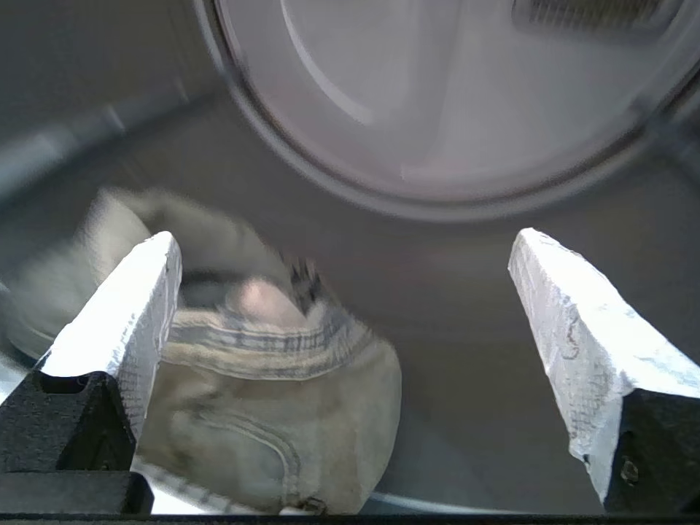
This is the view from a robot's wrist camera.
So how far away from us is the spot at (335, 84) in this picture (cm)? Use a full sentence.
The z-distance from the camera to the spot at (335, 84) is 62.9 centimetres.
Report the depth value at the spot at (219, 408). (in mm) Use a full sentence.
The spot at (219, 408) lies at roughly 202 millimetres from the camera.
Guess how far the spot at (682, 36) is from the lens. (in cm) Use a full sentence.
The range from the camera to the spot at (682, 36) is 51.2 centimetres.
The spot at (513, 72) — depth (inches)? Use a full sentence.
From the viewpoint of this photo, the spot at (513, 72) is 22.6 inches away.
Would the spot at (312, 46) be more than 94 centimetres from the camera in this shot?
no
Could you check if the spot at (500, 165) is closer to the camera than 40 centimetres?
no
